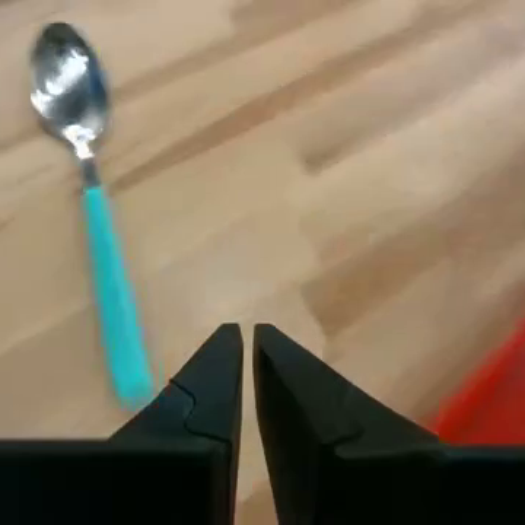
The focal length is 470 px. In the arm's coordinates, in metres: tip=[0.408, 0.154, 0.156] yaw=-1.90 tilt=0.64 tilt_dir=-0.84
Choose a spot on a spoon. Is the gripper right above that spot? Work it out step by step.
Spoon: at (67, 88)
Where the gripper would land: (137, 356)
Error right in the image ≈ -0.042 m
Error up in the image ≈ 0.133 m
Image right, in the arm's axes = (cos(yaw), sin(yaw)) = (cos(-1.90), sin(-1.90)) = (-0.323, -0.946)
Image up, in the arm's axes = (-sin(yaw), cos(yaw)) = (0.946, -0.323)
Move = error right · image right + error up · image up = -0.042 · (-0.323, -0.946) + 0.133 · (0.946, -0.323) = (0.139, -0.003) m
Goal = tip + move = (0.408, 0.154) + (0.139, -0.003) = (0.547, 0.151) m
Distance to move = √(0.139² + (-0.003)²) = 0.139 m
Lined up (within 0.02 m)? 0.139 ≥ 0.02, so no
